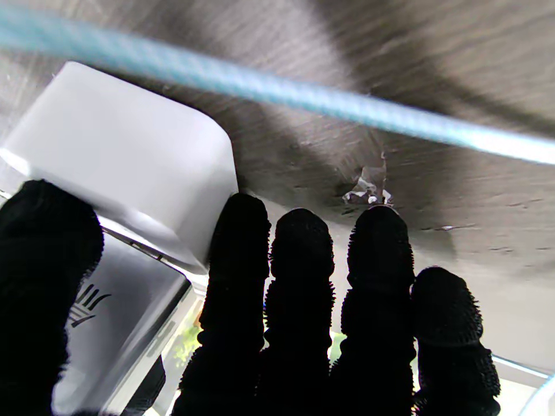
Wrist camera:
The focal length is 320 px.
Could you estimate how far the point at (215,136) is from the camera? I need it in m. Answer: 0.090 m
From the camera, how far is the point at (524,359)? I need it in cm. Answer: 21.6 cm
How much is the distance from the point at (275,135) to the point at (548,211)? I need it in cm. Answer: 6.5 cm
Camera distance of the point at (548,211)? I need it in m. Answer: 0.067 m
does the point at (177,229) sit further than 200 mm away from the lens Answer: No
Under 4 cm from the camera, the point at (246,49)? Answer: No
